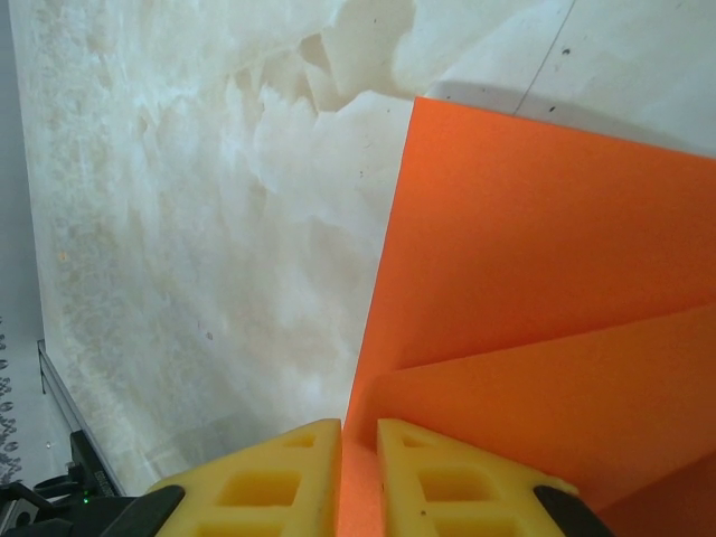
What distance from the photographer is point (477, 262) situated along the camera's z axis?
3.18 inches

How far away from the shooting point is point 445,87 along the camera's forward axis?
0.090m

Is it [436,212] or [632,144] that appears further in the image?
[436,212]

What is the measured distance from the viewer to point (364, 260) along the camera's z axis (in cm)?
11.3

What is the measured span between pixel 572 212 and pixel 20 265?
24.75 inches

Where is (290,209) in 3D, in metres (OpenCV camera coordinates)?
(-0.021, -0.019, 0.133)

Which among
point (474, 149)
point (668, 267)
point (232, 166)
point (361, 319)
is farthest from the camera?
point (232, 166)

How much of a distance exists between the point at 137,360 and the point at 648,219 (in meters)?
0.272

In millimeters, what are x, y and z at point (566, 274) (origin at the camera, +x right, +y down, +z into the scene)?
(33, 0, 70)

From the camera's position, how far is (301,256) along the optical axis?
0.435 feet

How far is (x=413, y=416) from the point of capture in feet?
0.282

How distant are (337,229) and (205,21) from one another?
10.0 cm

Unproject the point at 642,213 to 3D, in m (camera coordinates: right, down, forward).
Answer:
(0.041, -0.009, 0.064)

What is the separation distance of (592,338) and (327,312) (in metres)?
0.076

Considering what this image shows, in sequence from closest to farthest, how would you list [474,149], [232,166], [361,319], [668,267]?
[668,267], [474,149], [361,319], [232,166]

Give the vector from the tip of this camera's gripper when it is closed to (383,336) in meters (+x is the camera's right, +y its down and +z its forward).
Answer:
(0.005, -0.022, 0.004)

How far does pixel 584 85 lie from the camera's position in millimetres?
72

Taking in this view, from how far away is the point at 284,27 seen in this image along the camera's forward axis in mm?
125

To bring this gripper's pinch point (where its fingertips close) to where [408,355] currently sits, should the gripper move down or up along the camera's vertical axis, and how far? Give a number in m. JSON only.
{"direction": "up", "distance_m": 0.018}

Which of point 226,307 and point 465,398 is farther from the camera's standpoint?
point 226,307

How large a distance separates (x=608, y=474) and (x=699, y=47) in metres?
0.062

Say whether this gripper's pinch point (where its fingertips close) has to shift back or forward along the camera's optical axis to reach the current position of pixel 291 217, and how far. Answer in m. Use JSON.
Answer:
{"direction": "forward", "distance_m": 0.040}

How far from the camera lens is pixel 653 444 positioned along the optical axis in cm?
6.0

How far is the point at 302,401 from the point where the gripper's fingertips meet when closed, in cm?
5.2

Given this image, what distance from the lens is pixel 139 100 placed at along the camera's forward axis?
0.211 metres

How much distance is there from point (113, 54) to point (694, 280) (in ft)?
0.887
